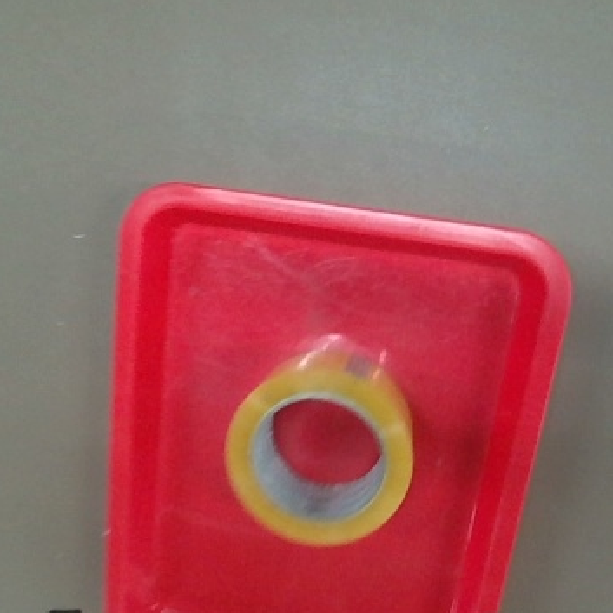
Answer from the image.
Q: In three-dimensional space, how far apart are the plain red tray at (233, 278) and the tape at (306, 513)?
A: About 15.4 cm
